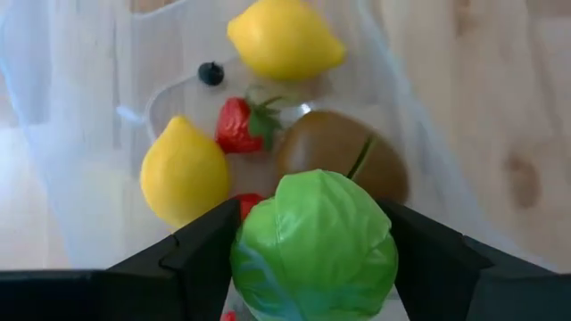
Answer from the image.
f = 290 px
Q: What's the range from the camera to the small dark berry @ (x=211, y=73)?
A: It's about 16.9 cm away.
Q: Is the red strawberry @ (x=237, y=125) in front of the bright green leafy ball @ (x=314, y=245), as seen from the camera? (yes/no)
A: No
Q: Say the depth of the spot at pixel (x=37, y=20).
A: It's 18.6 cm away.
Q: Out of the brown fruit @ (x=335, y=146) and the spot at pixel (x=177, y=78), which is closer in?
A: Closer: the brown fruit @ (x=335, y=146)
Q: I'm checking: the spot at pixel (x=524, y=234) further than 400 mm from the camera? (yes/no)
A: No
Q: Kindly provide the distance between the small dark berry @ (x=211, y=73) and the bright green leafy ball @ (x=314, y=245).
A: ~13.1 cm
